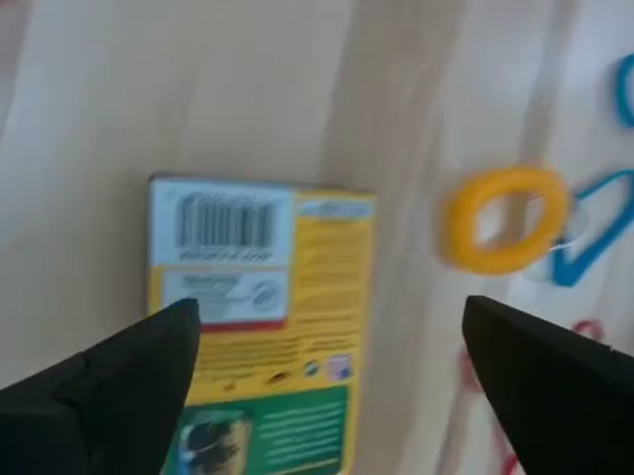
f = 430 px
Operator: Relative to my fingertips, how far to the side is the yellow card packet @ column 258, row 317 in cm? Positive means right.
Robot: -2.2
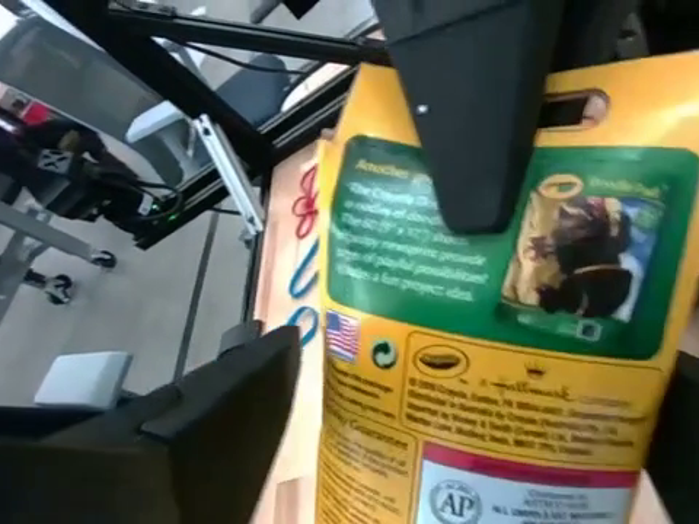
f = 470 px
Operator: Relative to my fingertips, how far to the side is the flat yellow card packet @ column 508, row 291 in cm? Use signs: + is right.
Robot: +0.5
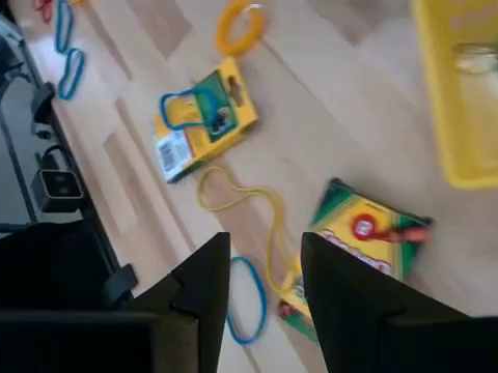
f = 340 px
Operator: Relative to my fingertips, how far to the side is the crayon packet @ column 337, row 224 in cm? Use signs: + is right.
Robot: +6.1
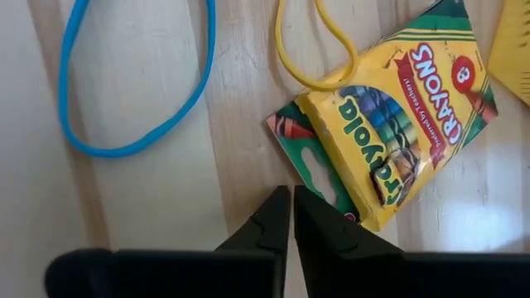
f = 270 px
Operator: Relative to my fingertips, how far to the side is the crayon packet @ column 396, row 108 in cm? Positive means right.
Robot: +4.1
